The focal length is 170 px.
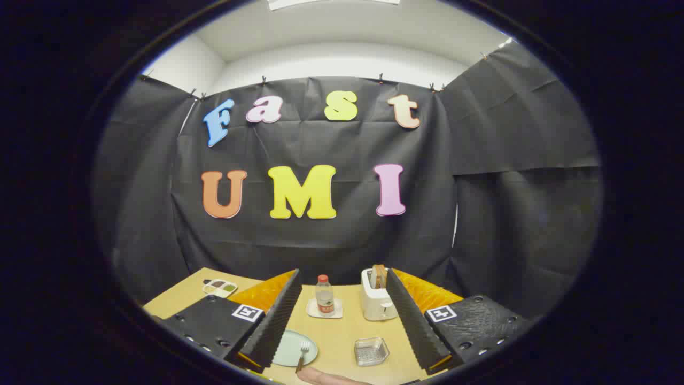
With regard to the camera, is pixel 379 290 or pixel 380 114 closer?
pixel 379 290

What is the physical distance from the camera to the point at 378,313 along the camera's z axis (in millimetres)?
419

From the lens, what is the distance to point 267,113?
861mm

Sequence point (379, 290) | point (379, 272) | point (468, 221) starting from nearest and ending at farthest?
point (379, 290)
point (379, 272)
point (468, 221)

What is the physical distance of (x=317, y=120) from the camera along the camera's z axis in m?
0.891

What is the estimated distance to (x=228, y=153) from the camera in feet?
2.718

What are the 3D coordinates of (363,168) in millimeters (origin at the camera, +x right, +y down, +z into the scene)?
(87, -169, 893)

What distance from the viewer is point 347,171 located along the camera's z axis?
0.887m

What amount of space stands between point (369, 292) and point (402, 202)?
1.888ft

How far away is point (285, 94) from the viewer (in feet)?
2.894

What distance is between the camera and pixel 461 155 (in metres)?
0.803

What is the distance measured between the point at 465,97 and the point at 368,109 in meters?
0.634

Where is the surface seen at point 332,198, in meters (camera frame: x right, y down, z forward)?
(-0.076, 0.010, 0.873)

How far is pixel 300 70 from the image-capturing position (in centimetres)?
88.6

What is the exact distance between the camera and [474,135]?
675 millimetres

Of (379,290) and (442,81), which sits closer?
(379,290)

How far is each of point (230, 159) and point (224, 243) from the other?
22.57 inches

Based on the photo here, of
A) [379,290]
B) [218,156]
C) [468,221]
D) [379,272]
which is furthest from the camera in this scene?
[218,156]

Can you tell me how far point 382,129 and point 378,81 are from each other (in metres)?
0.495

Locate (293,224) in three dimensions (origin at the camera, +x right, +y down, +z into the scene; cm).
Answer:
(-27.4, 16.4, 84.5)

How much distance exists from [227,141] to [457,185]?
1.432 metres

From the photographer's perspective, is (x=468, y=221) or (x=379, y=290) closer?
(x=379, y=290)

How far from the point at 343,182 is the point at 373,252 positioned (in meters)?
0.449
